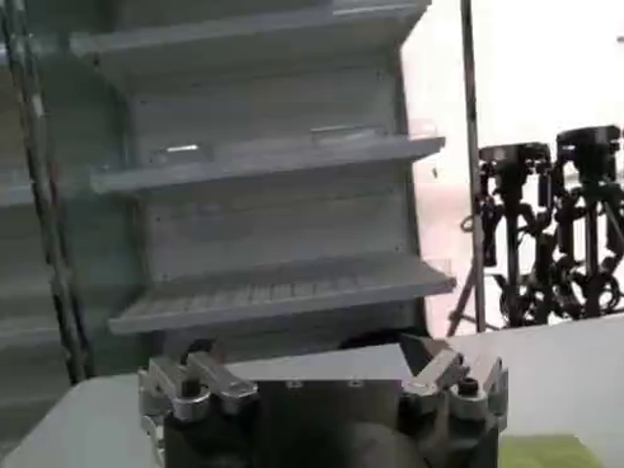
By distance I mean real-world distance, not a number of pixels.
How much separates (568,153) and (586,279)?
1.235 ft

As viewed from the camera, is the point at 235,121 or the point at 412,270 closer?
the point at 412,270

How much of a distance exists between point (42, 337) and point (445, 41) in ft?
5.24

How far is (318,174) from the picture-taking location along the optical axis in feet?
4.61

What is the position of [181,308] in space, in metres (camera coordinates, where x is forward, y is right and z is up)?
(1.097, -0.349, -0.198)

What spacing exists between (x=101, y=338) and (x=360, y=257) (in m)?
0.82

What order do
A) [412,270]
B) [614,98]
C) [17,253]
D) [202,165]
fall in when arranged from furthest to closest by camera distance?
[614,98] → [17,253] → [412,270] → [202,165]

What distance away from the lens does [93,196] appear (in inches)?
42.36

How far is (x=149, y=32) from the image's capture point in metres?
1.01

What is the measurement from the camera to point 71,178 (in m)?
0.97

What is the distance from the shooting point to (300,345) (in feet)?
4.69

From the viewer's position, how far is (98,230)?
3.535 ft

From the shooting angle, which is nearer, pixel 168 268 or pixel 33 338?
pixel 33 338

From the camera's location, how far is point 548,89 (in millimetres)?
1705

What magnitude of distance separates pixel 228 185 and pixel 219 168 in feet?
1.24

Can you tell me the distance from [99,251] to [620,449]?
42.98 inches

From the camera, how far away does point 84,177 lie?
1041 millimetres

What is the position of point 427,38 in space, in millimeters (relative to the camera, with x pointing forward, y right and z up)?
(1534, 414, 702)

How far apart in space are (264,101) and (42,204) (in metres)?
0.77

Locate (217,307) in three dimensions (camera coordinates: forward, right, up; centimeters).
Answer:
(107.5, -24.5, -19.0)

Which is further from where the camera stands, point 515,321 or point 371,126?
point 371,126

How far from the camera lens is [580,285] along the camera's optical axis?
1286 millimetres

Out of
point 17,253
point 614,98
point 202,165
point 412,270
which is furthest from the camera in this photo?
point 614,98
